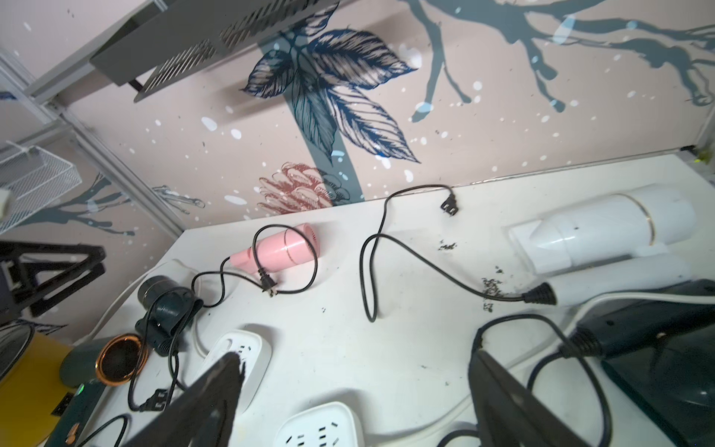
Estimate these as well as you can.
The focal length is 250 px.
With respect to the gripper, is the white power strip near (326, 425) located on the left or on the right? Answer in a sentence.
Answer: In this image, the white power strip near (326, 425) sits on the gripper's left.
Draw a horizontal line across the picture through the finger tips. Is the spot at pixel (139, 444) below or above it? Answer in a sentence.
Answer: The spot at pixel (139, 444) appears below the finger tips in the picture.
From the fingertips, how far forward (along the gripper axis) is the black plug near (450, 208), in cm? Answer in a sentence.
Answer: The fingertips would draw level with the black plug near (450, 208) after a forward move of 34.2 cm.
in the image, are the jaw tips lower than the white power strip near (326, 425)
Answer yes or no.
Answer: No.
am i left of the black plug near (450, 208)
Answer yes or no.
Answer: yes
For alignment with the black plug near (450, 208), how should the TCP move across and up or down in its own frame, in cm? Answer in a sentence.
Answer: The alignment correction needed for the black plug near (450, 208) in the end effector's frame is 16.4 cm to the right and 9.1 cm down.
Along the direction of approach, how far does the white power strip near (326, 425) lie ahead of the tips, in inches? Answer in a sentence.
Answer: The axial distance from the jaws to the white power strip near (326, 425) is 3.4 in.
